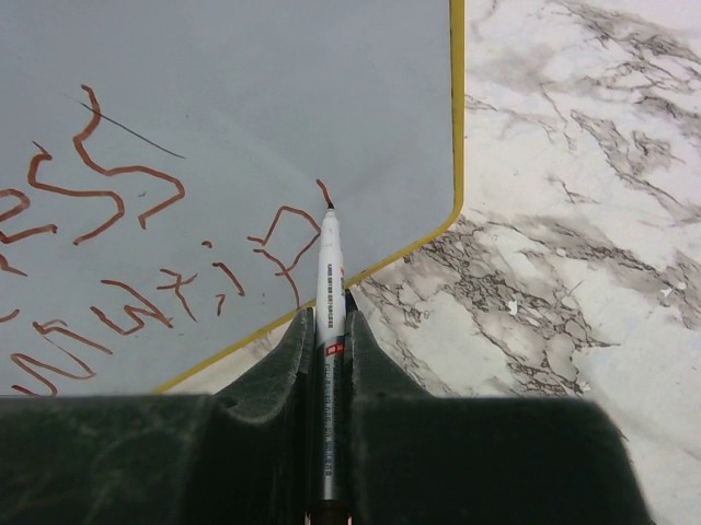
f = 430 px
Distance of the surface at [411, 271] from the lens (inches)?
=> 10.5 inches
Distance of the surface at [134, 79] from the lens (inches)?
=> 4.7 inches
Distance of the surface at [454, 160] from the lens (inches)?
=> 8.1 inches
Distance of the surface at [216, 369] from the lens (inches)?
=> 10.1 inches
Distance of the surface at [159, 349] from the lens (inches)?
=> 8.4 inches
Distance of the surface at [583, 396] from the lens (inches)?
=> 8.9 inches
